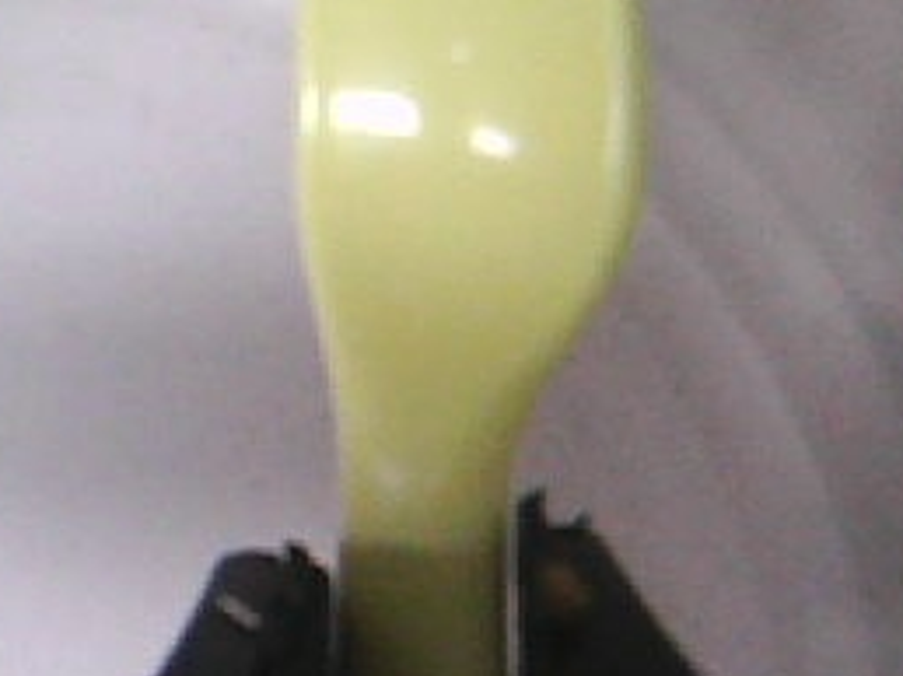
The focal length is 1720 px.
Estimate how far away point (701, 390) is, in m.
0.17
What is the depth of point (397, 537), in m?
0.11
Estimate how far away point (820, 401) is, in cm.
16.4
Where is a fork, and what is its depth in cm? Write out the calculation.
Position in the image: (470, 117)
Edges: (316, 305), (596, 304)
Size in pixels = √((596 - 316)² + (305 - 304)²) = 280 px
Real size ≈ 1.8 cm
Distance from the camera = focal length × real size / size in pixels = 1720 × 1.8 / 280 = 11.1 cm
